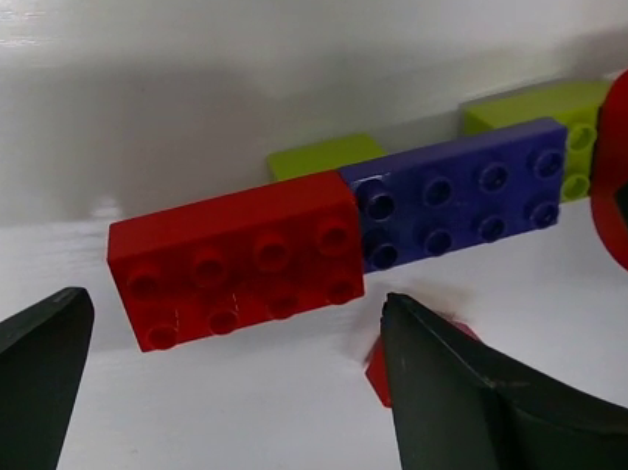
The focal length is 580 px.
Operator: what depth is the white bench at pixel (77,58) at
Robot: 0.15 m
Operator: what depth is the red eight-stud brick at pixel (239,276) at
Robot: 0.14 m
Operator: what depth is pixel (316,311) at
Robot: 0.21 m
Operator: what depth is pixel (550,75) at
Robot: 0.20 m
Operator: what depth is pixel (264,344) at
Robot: 0.21 m
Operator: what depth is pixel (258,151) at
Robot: 0.17 m
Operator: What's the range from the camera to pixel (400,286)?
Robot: 0.22 m
